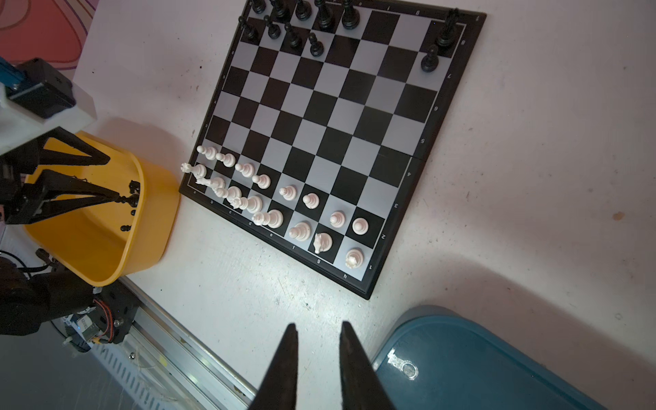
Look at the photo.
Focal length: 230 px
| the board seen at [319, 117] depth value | 0.262 m |
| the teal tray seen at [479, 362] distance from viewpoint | 0.165 m |
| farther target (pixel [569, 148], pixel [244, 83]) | pixel [244, 83] |
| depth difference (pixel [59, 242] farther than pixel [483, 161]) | 0.110 m |
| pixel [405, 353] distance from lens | 0.176 m |
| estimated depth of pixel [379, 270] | 0.232 m |
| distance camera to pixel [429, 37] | 0.232 m |
